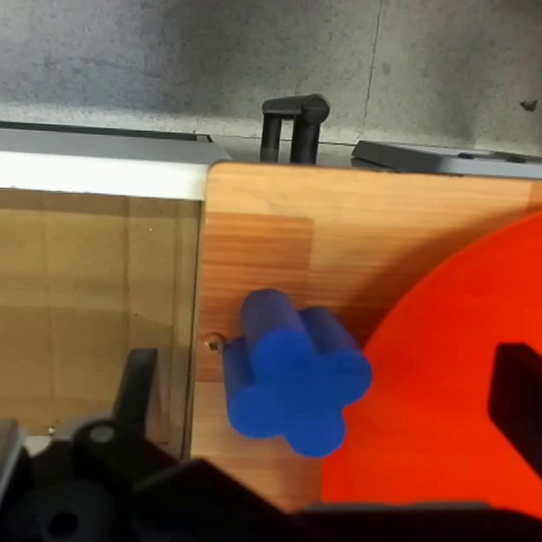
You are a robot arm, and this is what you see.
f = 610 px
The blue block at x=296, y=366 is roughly 4.8 cm across.
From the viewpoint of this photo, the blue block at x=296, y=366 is 18.4 cm away.
